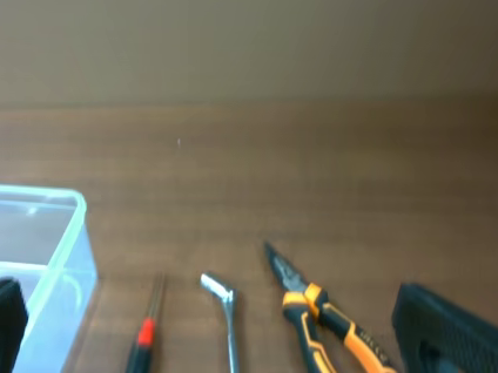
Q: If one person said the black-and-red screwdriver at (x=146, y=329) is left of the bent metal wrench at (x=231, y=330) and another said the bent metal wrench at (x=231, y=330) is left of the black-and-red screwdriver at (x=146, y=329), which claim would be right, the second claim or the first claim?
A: The first claim.
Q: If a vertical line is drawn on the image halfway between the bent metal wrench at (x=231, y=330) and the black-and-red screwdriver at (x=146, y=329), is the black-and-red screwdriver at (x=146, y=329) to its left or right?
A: Left.
